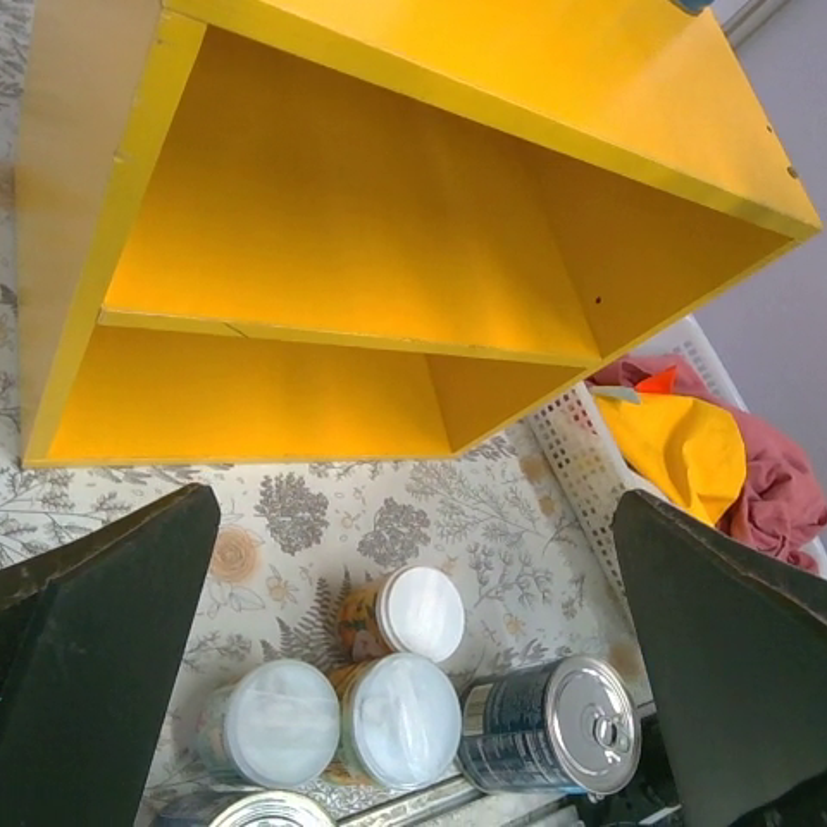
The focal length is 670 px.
Query: Was the camera aimed too far left to have the plastic lid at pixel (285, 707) centred?
Result: no
Query: To move the plastic lid farther from the frame's centre, would a left or right pan of the camera help?
Result: right
